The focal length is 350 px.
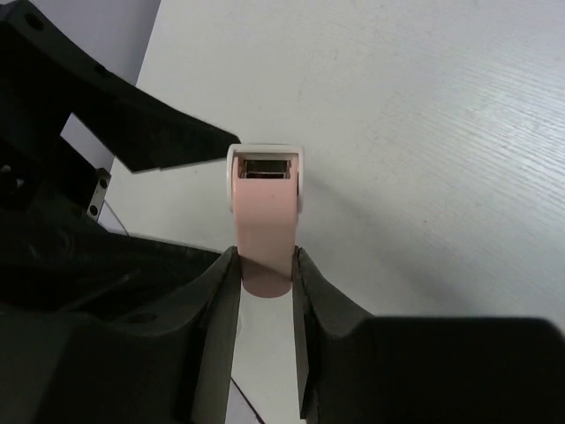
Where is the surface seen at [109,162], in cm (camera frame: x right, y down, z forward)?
(-36.9, -11.7, 73.4)

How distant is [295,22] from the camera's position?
419 mm

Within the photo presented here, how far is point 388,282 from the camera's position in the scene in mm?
352

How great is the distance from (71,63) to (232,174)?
0.105m

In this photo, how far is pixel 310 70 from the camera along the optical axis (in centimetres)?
40.6

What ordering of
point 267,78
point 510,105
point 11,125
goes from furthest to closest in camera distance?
point 267,78 > point 510,105 > point 11,125

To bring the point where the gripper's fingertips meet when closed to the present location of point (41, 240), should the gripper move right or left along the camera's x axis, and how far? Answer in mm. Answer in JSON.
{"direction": "left", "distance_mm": 79}

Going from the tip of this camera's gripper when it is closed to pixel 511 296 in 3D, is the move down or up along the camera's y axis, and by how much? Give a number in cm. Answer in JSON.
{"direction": "down", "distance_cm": 5.0}

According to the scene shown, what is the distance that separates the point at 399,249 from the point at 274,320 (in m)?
0.193

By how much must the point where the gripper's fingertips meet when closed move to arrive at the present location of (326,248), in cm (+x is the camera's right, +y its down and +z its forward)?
(5.6, 2.0, 24.8)

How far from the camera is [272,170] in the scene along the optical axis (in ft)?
0.421

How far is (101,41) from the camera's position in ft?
1.991

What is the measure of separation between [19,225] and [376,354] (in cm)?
13.2

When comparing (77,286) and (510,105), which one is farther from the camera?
(510,105)

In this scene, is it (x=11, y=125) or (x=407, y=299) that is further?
(x=407, y=299)

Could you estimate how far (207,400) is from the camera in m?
0.081

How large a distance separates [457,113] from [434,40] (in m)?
0.074

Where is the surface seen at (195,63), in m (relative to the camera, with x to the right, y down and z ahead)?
(-0.137, -0.242, 0.540)

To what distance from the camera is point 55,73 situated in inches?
6.17

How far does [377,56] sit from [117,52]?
0.511 m

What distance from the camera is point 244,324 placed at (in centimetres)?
48.1

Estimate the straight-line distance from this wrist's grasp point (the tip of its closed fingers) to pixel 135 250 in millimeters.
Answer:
54

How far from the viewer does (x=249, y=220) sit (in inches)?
4.83

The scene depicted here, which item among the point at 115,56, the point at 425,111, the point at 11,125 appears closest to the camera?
the point at 11,125

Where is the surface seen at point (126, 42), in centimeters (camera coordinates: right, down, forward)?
(-29.0, -32.3, 63.5)

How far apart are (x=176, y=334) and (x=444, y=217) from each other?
0.309 m

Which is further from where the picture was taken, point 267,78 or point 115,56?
point 115,56
